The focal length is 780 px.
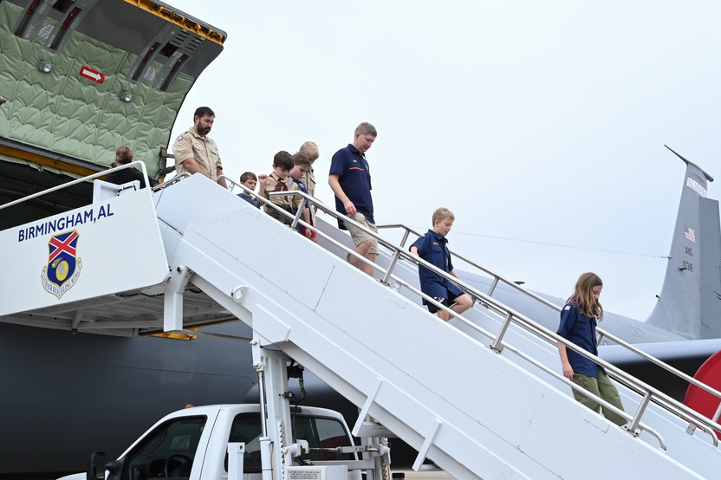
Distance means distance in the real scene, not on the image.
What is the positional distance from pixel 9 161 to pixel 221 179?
11.1 ft

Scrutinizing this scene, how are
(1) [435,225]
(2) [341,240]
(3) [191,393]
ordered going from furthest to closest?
1. (3) [191,393]
2. (2) [341,240]
3. (1) [435,225]

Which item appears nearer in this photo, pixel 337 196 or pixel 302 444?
pixel 302 444

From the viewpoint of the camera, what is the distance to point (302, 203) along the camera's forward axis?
19.1 feet

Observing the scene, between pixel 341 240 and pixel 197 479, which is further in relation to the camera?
pixel 341 240

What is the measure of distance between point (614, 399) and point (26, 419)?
591 centimetres

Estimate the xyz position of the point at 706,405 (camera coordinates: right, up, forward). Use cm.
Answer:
(325, -155, 728)

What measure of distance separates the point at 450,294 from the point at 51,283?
132 inches

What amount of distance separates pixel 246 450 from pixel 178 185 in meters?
2.29

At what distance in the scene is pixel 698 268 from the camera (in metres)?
21.2

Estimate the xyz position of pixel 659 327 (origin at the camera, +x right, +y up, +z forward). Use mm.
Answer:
(7749, -2254, 20043)

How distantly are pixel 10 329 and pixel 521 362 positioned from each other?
5112mm

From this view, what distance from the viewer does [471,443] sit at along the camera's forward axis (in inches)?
176

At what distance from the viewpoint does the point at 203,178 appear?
639cm

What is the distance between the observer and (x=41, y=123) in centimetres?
900

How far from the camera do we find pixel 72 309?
7100 millimetres

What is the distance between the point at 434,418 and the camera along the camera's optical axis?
4.65 m

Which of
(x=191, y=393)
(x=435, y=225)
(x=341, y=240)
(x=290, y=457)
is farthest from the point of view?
(x=191, y=393)

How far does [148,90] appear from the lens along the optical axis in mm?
9903

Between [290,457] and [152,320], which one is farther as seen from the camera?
[152,320]

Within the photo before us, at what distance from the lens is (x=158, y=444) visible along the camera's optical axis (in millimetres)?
5950

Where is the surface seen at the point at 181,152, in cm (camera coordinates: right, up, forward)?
(-165, 81, 723)

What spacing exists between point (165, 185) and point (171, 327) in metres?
1.39
